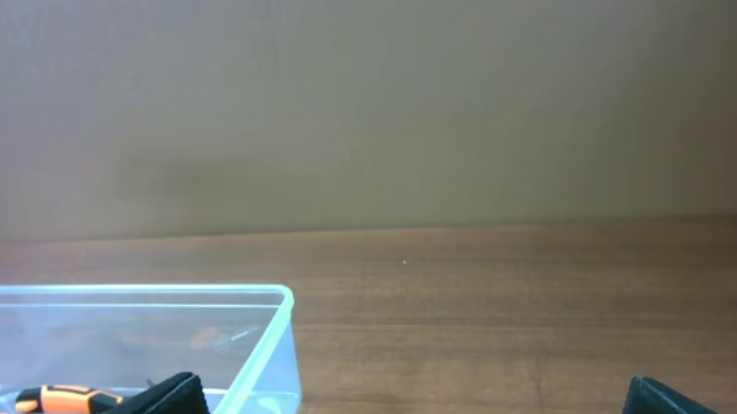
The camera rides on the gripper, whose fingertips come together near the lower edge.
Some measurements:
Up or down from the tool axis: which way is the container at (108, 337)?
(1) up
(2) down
(2) down
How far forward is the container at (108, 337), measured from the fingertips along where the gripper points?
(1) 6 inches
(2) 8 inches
(2) 8 inches
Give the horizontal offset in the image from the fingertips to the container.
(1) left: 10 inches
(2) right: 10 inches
(1) left: 10 inches
